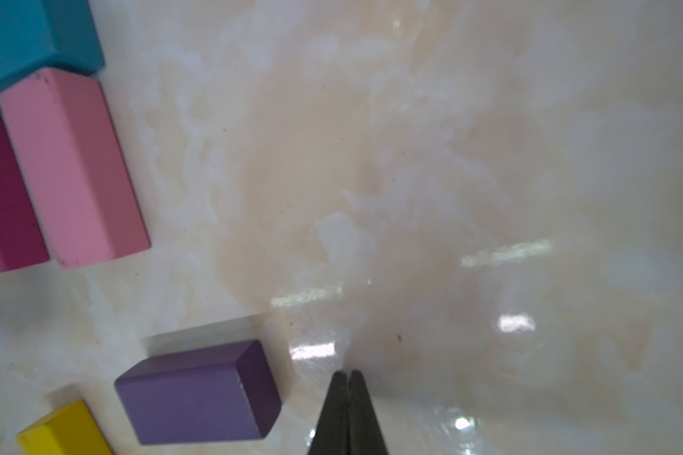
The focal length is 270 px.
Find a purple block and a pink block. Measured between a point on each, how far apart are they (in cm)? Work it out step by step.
Purple block: at (201, 395), depth ~ 9.6 cm
Pink block: at (54, 109), depth ~ 8.8 cm
Gap in the image plane ~ 9.9 cm
Depth gap = 9.6 - 8.8 = 0.8 cm
Straight-line distance = sqrt(gap in the image plane**2 + depth gap**2) = sqrt(9.9**2 + 0.8**2) = 9.9 cm
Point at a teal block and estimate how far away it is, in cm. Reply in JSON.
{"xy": [54, 43], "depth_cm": 8.5}
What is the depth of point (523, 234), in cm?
7.7
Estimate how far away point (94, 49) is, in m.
0.094
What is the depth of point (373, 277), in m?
0.090
